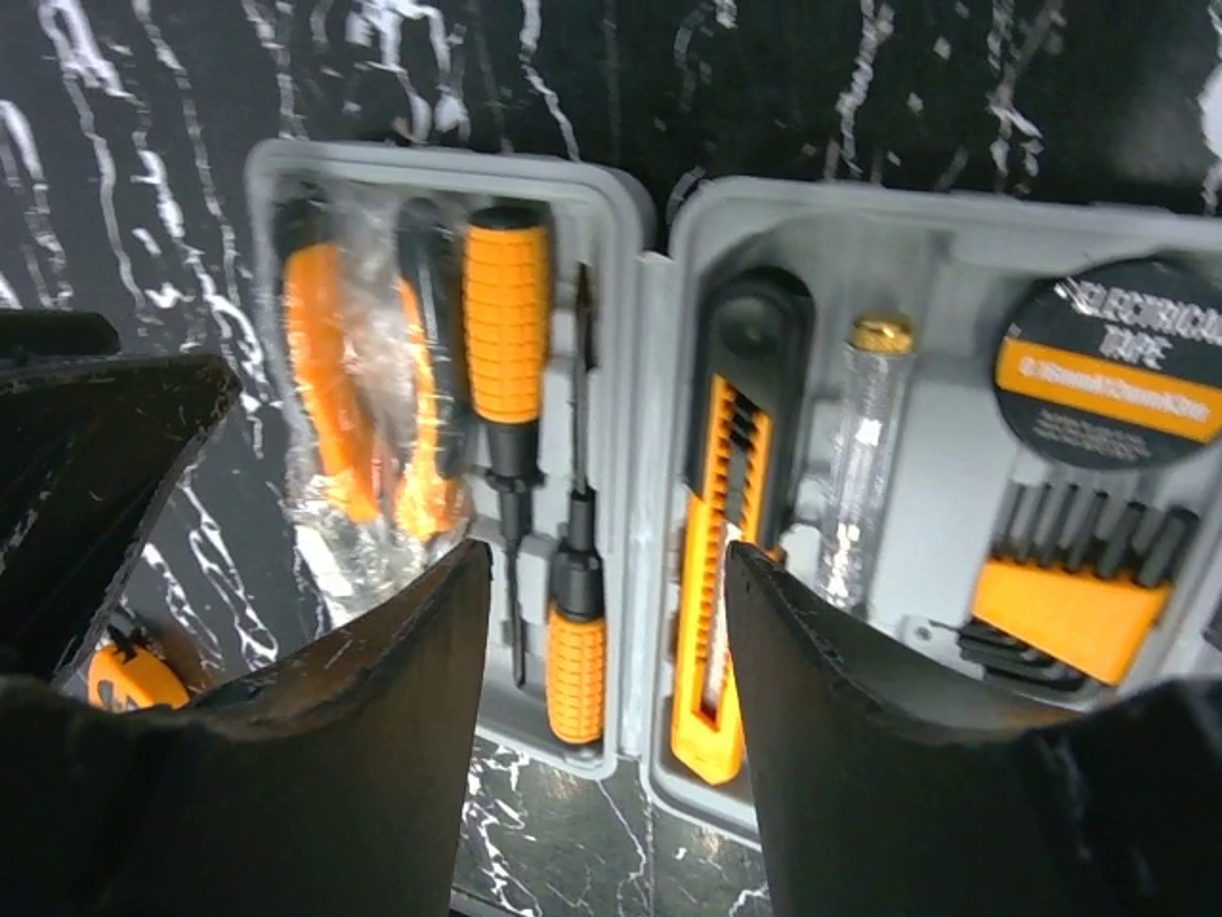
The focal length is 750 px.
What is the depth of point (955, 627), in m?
0.184
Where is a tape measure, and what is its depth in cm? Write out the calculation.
Location: (1110, 354)
Edge pixels: (1108, 264), (1108, 469)
Size in pixels = 469 − 264 = 205 px
Physical size ≈ 4.2 cm
Depth = focal length × physical size ÷ size in pixels = 750 × 4.2 ÷ 205 = 15.4 cm
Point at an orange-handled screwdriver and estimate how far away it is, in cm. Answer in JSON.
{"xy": [575, 619], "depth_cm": 23.2}
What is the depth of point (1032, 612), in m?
0.173
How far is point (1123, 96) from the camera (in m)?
0.141
